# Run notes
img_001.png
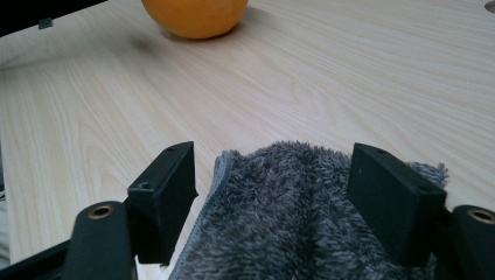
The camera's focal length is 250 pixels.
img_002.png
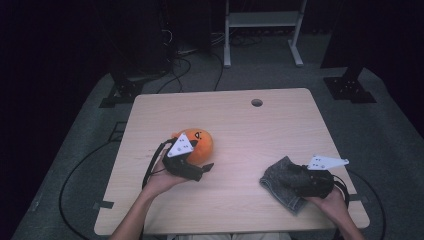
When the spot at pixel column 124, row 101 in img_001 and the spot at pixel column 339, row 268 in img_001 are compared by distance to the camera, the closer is the spot at pixel column 339, row 268 in img_001.
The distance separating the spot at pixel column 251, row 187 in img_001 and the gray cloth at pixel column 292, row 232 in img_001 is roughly 42 mm.
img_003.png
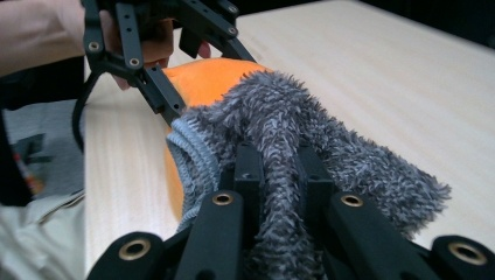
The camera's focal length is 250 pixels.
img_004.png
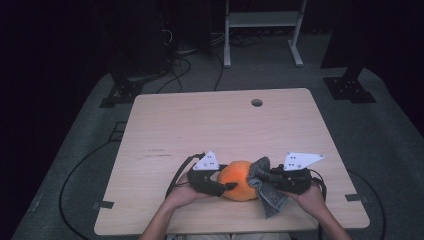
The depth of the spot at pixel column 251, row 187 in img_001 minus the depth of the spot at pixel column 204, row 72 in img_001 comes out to -128 mm.
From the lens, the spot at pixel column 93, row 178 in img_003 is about 239 mm away.
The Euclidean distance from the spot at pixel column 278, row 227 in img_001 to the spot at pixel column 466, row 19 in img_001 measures 324 mm.
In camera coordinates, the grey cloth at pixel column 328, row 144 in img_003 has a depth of 112 mm.
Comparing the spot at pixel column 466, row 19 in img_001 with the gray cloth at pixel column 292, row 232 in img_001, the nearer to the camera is the gray cloth at pixel column 292, row 232 in img_001.
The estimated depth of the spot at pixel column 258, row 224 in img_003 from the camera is 77 mm.
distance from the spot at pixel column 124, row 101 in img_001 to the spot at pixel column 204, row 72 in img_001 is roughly 88 mm
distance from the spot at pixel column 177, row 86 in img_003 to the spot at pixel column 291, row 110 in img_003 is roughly 68 mm
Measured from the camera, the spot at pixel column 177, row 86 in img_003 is 139 mm away.
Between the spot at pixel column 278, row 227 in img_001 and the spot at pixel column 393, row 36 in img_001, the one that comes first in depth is the spot at pixel column 278, row 227 in img_001.
